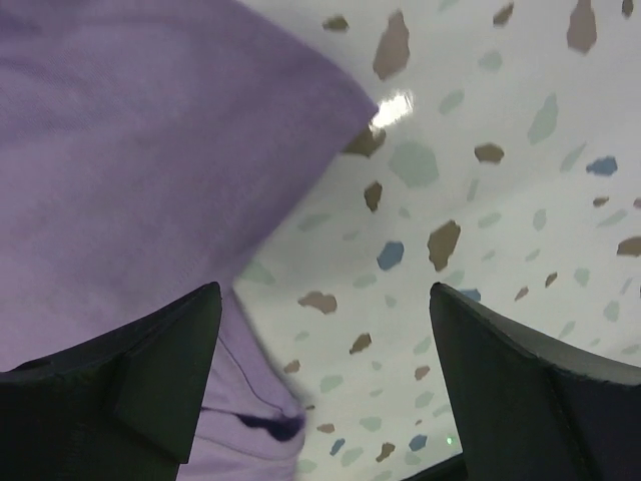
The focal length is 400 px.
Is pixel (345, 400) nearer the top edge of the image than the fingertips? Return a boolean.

False

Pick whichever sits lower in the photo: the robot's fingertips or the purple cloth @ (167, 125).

The robot's fingertips

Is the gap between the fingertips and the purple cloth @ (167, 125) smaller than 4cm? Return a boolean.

False

